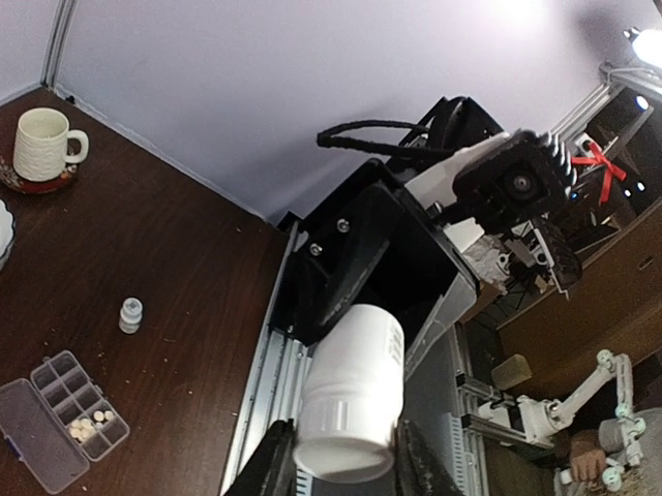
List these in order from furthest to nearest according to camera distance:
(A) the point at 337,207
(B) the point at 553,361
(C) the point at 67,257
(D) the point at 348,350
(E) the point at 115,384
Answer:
(B) the point at 553,361, (C) the point at 67,257, (E) the point at 115,384, (A) the point at 337,207, (D) the point at 348,350

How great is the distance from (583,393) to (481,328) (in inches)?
85.82

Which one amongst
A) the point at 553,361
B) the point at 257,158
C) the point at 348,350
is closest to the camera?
the point at 348,350

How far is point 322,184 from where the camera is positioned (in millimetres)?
739

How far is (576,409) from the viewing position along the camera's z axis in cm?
72.1

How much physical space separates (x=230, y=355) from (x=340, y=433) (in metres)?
0.46

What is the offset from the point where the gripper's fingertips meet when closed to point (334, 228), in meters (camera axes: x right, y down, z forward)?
(-0.004, -0.068, 0.078)

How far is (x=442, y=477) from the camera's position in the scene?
63mm

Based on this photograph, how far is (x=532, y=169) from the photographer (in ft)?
0.42

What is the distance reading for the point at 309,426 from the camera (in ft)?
0.27

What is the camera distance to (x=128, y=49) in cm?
55.1

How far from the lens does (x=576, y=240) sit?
9.315 feet

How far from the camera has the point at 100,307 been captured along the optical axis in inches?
15.73

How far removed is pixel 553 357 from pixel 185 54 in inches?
115.05

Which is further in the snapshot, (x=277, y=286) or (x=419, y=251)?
(x=277, y=286)

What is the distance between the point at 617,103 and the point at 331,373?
79.6 cm

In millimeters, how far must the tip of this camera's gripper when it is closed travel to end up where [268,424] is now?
422

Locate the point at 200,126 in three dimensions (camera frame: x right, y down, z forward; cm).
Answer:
(-29.6, -28.0, 66.3)

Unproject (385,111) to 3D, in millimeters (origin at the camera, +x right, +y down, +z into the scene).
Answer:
(87, -283, 624)

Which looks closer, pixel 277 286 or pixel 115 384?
pixel 115 384

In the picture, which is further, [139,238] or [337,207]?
[139,238]

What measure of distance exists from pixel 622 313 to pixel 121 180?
292.1cm

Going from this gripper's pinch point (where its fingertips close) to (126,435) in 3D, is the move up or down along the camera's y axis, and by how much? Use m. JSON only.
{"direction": "down", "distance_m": 0.152}

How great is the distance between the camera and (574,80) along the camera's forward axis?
20.76 inches

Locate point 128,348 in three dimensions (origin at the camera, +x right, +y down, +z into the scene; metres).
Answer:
(-0.280, 0.120, 0.395)

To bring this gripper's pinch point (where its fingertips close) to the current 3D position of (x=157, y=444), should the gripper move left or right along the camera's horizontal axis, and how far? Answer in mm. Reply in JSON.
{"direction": "left", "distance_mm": 223}

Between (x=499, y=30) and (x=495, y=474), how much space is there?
3.099ft
